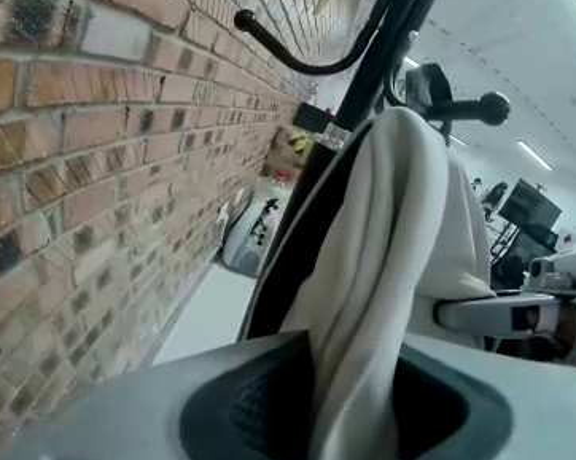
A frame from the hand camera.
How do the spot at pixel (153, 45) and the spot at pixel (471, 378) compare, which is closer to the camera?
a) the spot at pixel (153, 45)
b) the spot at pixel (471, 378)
b)
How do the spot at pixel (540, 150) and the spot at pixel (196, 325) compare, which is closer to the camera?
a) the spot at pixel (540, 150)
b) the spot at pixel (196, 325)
b)
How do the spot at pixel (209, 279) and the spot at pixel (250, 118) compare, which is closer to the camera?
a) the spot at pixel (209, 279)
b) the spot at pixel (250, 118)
b)
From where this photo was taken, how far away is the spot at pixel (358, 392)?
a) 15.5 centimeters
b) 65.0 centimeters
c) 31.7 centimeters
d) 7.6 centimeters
d)
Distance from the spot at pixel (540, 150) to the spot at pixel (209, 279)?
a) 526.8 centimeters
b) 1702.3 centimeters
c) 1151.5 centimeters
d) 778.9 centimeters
a)
